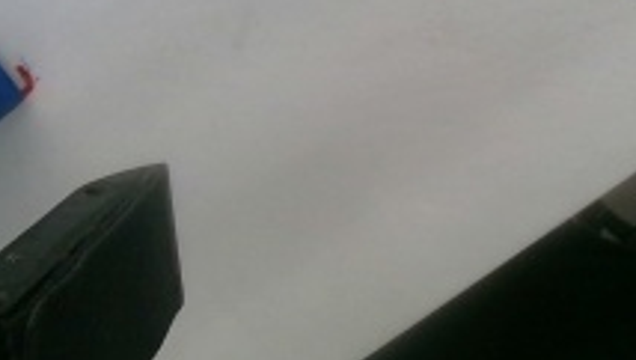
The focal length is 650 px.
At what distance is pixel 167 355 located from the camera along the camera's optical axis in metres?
0.24

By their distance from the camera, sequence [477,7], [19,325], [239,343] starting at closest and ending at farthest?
1. [19,325]
2. [477,7]
3. [239,343]

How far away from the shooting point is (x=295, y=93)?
221 mm

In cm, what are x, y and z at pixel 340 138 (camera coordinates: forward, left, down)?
(22.2, -0.8, -1.4)

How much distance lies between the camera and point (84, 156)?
0.23 metres

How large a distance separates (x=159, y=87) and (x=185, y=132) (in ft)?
0.06

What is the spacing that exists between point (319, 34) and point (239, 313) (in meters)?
0.10

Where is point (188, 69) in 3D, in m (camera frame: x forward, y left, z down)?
(0.223, 0.043, -0.038)

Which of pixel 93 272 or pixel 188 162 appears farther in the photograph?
pixel 188 162

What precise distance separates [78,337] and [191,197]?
0.16 metres

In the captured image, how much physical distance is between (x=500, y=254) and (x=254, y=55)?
11.0 centimetres

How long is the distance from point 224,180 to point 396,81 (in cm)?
6.9

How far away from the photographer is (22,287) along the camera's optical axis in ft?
0.22

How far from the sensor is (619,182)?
0.22 metres

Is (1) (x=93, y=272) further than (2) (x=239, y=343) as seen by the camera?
No

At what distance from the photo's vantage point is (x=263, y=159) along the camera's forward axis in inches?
8.89

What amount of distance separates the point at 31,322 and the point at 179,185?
168 mm

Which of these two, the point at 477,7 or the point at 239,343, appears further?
the point at 239,343

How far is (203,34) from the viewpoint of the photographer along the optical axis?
0.22 meters

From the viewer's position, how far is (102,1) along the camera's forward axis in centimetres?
22.2

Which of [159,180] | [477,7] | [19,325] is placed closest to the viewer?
[19,325]

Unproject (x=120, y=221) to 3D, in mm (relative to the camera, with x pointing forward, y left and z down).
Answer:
(81, 24, 5)

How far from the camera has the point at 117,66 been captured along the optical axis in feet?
0.74
